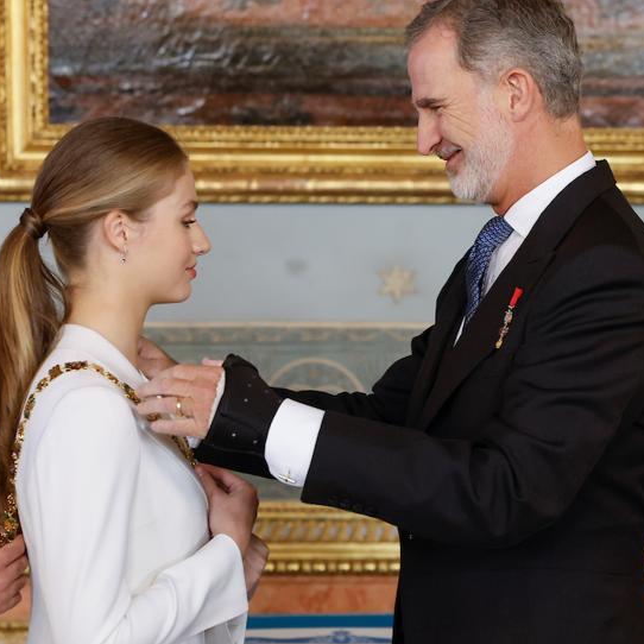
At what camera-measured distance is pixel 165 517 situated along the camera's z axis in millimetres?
2112

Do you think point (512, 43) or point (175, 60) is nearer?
point (512, 43)

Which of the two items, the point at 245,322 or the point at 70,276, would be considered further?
the point at 245,322

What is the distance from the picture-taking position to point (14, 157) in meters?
3.97

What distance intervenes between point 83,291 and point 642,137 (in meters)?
2.45

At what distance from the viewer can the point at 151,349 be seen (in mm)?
2441

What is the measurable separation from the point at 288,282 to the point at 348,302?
0.70ft

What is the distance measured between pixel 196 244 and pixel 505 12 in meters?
0.74

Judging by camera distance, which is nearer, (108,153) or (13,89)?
(108,153)

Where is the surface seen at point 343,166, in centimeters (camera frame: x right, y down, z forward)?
(7, -50, 405)

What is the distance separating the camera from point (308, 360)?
4117 millimetres

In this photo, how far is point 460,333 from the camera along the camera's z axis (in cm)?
244

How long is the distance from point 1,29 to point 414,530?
256 centimetres

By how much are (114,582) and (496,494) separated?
63 cm

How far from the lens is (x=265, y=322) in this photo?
4.10m

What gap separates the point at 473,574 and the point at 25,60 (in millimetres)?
2511

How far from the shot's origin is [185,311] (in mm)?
4096

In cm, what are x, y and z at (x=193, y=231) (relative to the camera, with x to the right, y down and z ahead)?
(-24, -17, 229)

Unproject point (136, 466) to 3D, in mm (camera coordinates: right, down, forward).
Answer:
(-298, 231, 1994)

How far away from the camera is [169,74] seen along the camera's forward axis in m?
4.03

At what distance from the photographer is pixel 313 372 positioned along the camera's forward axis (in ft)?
13.5
